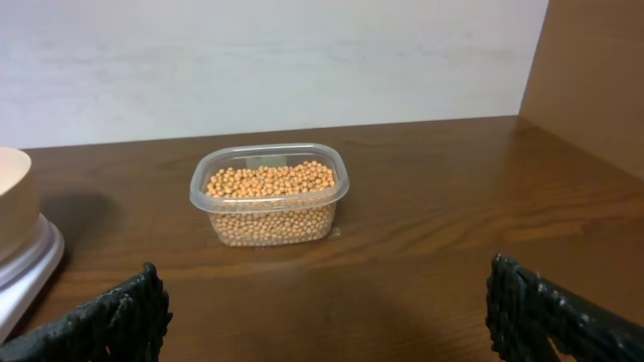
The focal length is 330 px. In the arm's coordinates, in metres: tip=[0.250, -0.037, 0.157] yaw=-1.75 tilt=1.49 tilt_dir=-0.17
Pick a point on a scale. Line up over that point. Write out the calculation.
Scale: at (24, 266)
Where the gripper would land: below the picture
Gap right in the picture ~ -0.262 m
Gap up in the picture ~ 0.143 m
Picture right, in the arm's axes = (cos(yaw), sin(yaw)) = (cos(-1.75), sin(-1.75)) = (-0.178, -0.984)
Picture up, in the arm's axes = (-sin(yaw), cos(yaw)) = (0.984, -0.178)
Move = gap right * picture right + gap up * picture up = -0.262 * (-0.178, -0.984) + 0.143 * (0.984, -0.178) = (0.187, 0.232) m
Goal = tip + move = (0.250, -0.037) + (0.187, 0.232) = (0.437, 0.195) m
Length of the move = sqrt(0.187**2 + 0.232**2) = 0.298 m
Lined up before the move (within 0.02 m)? 0.298 >= 0.02, so no
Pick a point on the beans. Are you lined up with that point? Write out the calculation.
Beans: at (269, 181)
Where the gripper would land: below the picture
Gap right in the picture ~ -0.060 m
Gap up in the picture ~ 0.251 m
Picture right, in the arm's axes = (cos(yaw), sin(yaw)) = (cos(-1.75), sin(-1.75)) = (-0.178, -0.984)
Picture up, in the arm's axes = (-sin(yaw), cos(yaw)) = (0.984, -0.178)
Move = gap right * picture right + gap up * picture up = -0.060 * (-0.178, -0.984) + 0.251 * (0.984, -0.178) = (0.258, 0.014) m
Goal = tip + move = (0.250, -0.037) + (0.258, 0.014) = (0.508, -0.023) m
Length of the move = sqrt(0.258**2 + 0.014**2) = 0.258 m
Lined up (within 0.02 m)? 0.258 >= 0.02, so no
